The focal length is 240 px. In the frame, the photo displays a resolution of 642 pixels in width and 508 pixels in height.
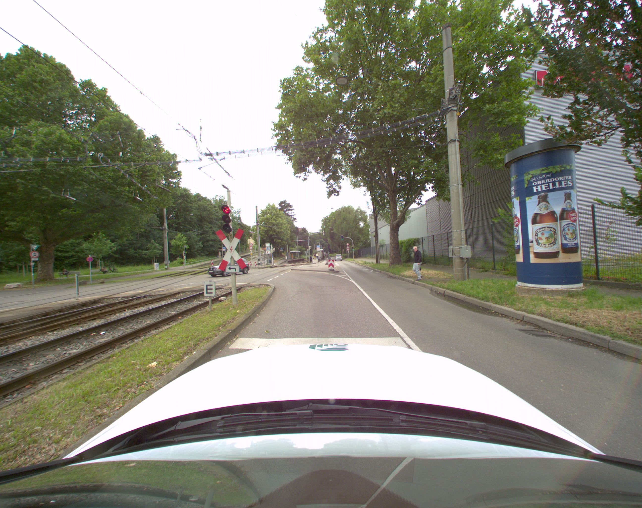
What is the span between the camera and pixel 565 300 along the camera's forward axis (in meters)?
5.84

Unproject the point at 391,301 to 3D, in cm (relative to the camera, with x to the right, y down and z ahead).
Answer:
(213, 156, 773)

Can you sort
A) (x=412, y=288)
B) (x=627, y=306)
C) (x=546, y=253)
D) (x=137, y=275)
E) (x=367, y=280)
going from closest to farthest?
(x=627, y=306) < (x=546, y=253) < (x=412, y=288) < (x=367, y=280) < (x=137, y=275)

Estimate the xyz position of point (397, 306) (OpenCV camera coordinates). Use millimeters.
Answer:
(2098, 1550, 7037)

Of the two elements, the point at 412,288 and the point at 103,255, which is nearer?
the point at 412,288

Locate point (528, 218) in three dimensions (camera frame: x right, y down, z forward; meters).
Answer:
(5.71, -0.94, 6.77)

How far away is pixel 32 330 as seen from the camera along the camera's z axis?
6.58 metres

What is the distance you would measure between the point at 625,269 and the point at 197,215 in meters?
69.5

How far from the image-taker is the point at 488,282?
917cm

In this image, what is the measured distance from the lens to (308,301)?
25.7ft

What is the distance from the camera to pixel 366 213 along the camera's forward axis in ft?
250

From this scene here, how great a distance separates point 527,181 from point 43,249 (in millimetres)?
39170

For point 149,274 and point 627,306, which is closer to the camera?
point 627,306

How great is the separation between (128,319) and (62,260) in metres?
53.2

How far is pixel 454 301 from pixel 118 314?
37.2 feet

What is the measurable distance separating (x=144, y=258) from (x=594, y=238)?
65894 millimetres

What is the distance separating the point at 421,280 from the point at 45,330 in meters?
13.5

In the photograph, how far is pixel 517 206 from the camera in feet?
23.1

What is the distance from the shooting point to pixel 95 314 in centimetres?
789

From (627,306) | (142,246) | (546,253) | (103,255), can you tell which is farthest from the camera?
(142,246)

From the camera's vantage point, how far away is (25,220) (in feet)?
64.8

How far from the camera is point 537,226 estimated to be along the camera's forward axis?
659cm
